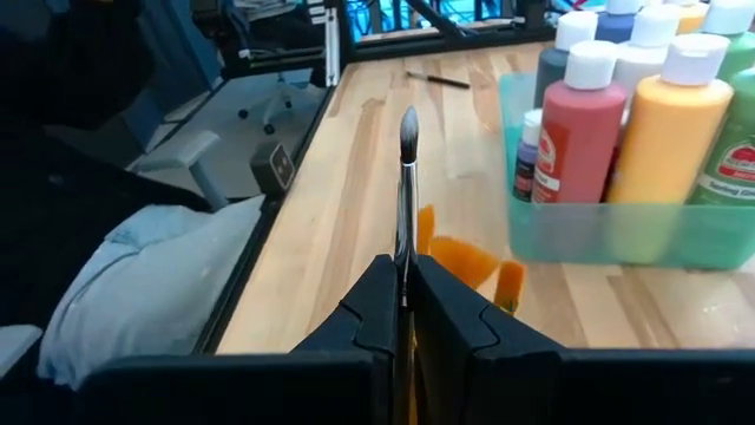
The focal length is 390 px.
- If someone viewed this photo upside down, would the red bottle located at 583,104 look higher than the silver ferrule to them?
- no
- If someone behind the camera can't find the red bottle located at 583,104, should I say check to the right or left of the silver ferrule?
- right
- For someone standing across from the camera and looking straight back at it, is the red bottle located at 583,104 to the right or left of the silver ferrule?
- left
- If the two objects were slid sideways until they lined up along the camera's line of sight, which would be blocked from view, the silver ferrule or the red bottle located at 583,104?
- the red bottle
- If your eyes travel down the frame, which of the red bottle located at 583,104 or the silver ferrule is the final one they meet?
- the silver ferrule
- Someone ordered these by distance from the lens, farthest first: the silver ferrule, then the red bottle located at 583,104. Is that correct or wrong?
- wrong
